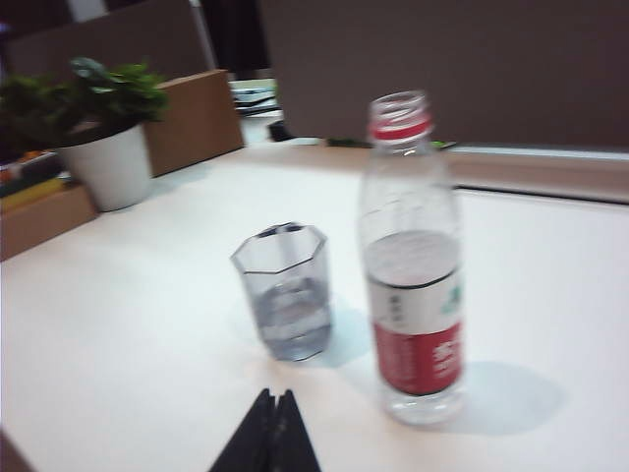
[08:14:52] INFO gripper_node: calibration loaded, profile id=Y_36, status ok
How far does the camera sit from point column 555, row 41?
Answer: About 23.7 inches.
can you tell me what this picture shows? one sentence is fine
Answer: a clear glass and a plastic bottle with a red and white label stand on a white table, with a potted plant and some brown boxes further back.
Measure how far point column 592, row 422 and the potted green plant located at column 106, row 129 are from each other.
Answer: About 34.1 inches.
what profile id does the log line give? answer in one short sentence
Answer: the profile id is Y_36.
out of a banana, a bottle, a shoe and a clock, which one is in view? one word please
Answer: bottle
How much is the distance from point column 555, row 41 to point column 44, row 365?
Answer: About 28.8 inches.
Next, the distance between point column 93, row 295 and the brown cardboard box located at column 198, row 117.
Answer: About 21.9 inches.
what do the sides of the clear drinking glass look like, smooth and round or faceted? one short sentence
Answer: the glass has flat, faceted sides.
